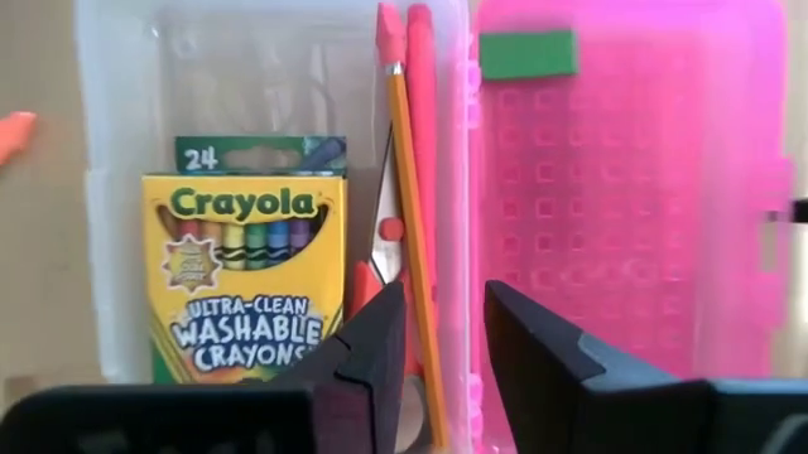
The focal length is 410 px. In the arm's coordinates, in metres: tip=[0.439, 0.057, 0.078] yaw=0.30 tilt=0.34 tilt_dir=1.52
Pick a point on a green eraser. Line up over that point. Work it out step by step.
Green eraser: pixel (520, 56)
Going straight down, the gripper lands at: (420, 268)
Offset right in the image ~ 0.047 m
Offset up in the image ~ 0.093 m
Image right, in the arm's axes = (cos(yaw), sin(yaw)) = (cos(0.30), sin(0.30)) = (0.955, 0.296)
Image up, in the arm's axes = (-sin(yaw), cos(yaw)) = (-0.296, 0.955)
Move = offset right * image right + offset up * image up = 0.047 * (0.955, 0.296) + 0.093 * (-0.296, 0.955) = (0.017, 0.103) m
Target = tip + move = (0.439, 0.057) + (0.017, 0.103) = (0.456, 0.160) m
Length of the move = sqrt(0.017**2 + 0.103**2) = 0.104 m
Lined up to begin with (within 0.02 m)? 0.104 >= 0.02, so no
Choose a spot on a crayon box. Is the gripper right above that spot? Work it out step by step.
Crayon box: pixel (245, 232)
Going straight down, the gripper lands at: (420, 268)
Offset right in the image ~ -0.066 m
Offset up in the image ~ 0.014 m
Image right, in the arm's axes = (cos(yaw), sin(yaw)) = (cos(0.30), sin(0.30)) = (0.955, 0.296)
Image up, in the arm's axes = (-sin(yaw), cos(yaw)) = (-0.296, 0.955)
Move = offset right * image right + offset up * image up = -0.066 * (0.955, 0.296) + 0.014 * (-0.296, 0.955) = (-0.067, -0.006) m
Target = tip + move = (0.439, 0.057) + (-0.067, -0.006) = (0.372, 0.051) m
Length of the move = sqrt((-0.067)**2 + (-0.006)**2) = 0.067 m
Lined up (within 0.02 m)? 0.067 >= 0.02, so no
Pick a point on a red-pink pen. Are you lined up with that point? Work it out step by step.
Red-pink pen: pixel (422, 71)
Going straight down, the gripper lands at: (420, 268)
Offset right in the image ~ 0.000 m
Offset up in the image ~ 0.078 m
Image right, in the arm's axes = (cos(yaw), sin(yaw)) = (cos(0.30), sin(0.30)) = (0.955, 0.296)
Image up, in the arm's axes = (-sin(yaw), cos(yaw)) = (-0.296, 0.955)
Move = offset right * image right + offset up * image up = 0.000 * (0.955, 0.296) + 0.078 * (-0.296, 0.955) = (-0.023, 0.074) m
Target = tip + move = (0.439, 0.057) + (-0.023, 0.074) = (0.416, 0.131) m
Length of the move = sqrt((-0.023)**2 + 0.074**2) = 0.077 m
Lined up (within 0.02 m)? 0.077 >= 0.02, so no
